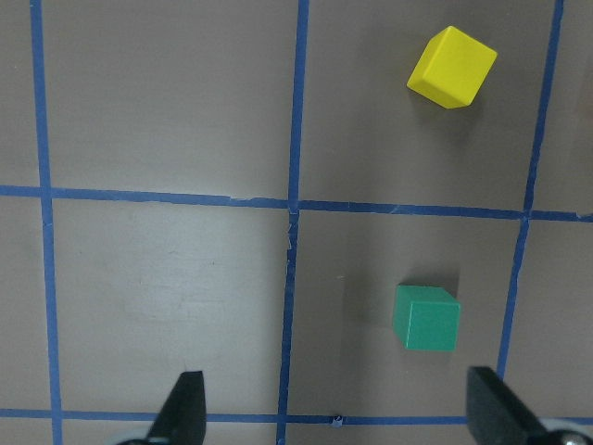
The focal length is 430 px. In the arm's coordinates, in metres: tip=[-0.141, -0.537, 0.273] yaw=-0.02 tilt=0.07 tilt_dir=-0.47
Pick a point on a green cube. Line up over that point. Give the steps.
Green cube: at (427, 318)
Spot straight below the gripper: (295, 241)
Gap right in the image ~ 0.121 m
Gap up in the image ~ -0.071 m
Image right, in the arm's axes = (cos(yaw), sin(yaw)) = (cos(-0.02), sin(-0.02)) = (1.000, -0.020)
Image up, in the arm's axes = (-sin(yaw), cos(yaw)) = (0.020, 1.000)
Move = gap right * image right + gap up * image up = 0.121 * (1.000, -0.020) + (-0.071) * (0.020, 1.000) = (0.120, -0.073) m
New position = tip + move = (-0.141, -0.537) + (0.120, -0.073) = (-0.021, -0.610) m
Length of the move = sqrt(0.120**2 + (-0.073)**2) = 0.140 m
Lined up already (within 0.02 m)? 0.140 >= 0.02, so no
